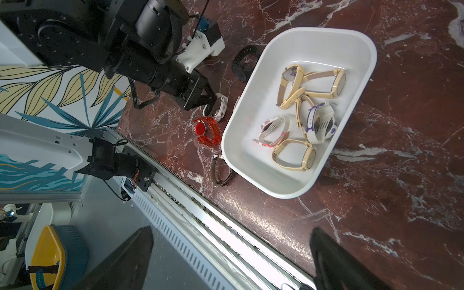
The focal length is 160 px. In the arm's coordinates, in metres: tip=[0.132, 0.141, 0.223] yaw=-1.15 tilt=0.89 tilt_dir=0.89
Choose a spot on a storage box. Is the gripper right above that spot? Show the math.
Storage box: at (318, 31)
Where the gripper would land: (291, 210)
Gap right in the picture ≈ 0.078 m
Gap up in the picture ≈ 0.248 m
Picture right, in the arm's axes = (cos(yaw), sin(yaw)) = (cos(-1.15), sin(-1.15)) = (0.408, -0.913)
Picture up, in the arm's axes = (-sin(yaw), cos(yaw)) = (0.913, 0.408)
Move = gap right * picture right + gap up * picture up = 0.078 * (0.408, -0.913) + 0.248 * (0.913, 0.408) = (0.258, 0.030) m
New position = tip + move = (0.132, 0.141) + (0.258, 0.030) = (0.390, 0.171) m
Length of the move = sqrt(0.258^2 + 0.030^2) = 0.260 m
Lined up (within 0.02 m)? 0.260 >= 0.02, so no
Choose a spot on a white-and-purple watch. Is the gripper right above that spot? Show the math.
White-and-purple watch: at (318, 123)
Where the gripper would land: (291, 210)
Gap right in the picture ≈ 0.060 m
Gap up in the picture ≈ 0.123 m
Picture right, in the arm's axes = (cos(yaw), sin(yaw)) = (cos(-1.15), sin(-1.15)) = (0.408, -0.913)
Picture up, in the arm's axes = (-sin(yaw), cos(yaw)) = (0.913, 0.408)
Move = gap right * picture right + gap up * picture up = 0.060 * (0.408, -0.913) + 0.123 * (0.913, 0.408) = (0.137, -0.005) m
New position = tip + move = (0.132, 0.141) + (0.137, -0.005) = (0.269, 0.136) m
Length of the move = sqrt(0.137^2 + (-0.005)^2) = 0.137 m
Lined up (within 0.02 m)? 0.137 >= 0.02, so no
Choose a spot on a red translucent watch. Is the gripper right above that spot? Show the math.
Red translucent watch: at (207, 131)
Where the gripper would land: (291, 210)
Gap right in the picture ≈ -0.165 m
Gap up in the picture ≈ 0.155 m
Picture right, in the arm's axes = (cos(yaw), sin(yaw)) = (cos(-1.15), sin(-1.15)) = (0.408, -0.913)
Picture up, in the arm's axes = (-sin(yaw), cos(yaw)) = (0.913, 0.408)
Move = gap right * picture right + gap up * picture up = -0.165 * (0.408, -0.913) + 0.155 * (0.913, 0.408) = (0.074, 0.214) m
New position = tip + move = (0.132, 0.141) + (0.074, 0.214) = (0.206, 0.355) m
Length of the move = sqrt(0.074^2 + 0.214^2) = 0.226 m
Lined up (within 0.02 m)? 0.226 >= 0.02, so no
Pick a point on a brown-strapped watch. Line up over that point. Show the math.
Brown-strapped watch: at (220, 173)
Where the gripper would land: (291, 210)
Gap right in the picture ≈ -0.143 m
Gap up in the picture ≈ 0.067 m
Picture right, in the arm's axes = (cos(yaw), sin(yaw)) = (cos(-1.15), sin(-1.15)) = (0.408, -0.913)
Picture up, in the arm's axes = (-sin(yaw), cos(yaw)) = (0.913, 0.408)
Move = gap right * picture right + gap up * picture up = -0.143 * (0.408, -0.913) + 0.067 * (0.913, 0.408) = (0.003, 0.158) m
New position = tip + move = (0.132, 0.141) + (0.003, 0.158) = (0.135, 0.299) m
Length of the move = sqrt(0.003^2 + 0.158^2) = 0.158 m
Already lined up (within 0.02 m)? 0.158 >= 0.02, so no
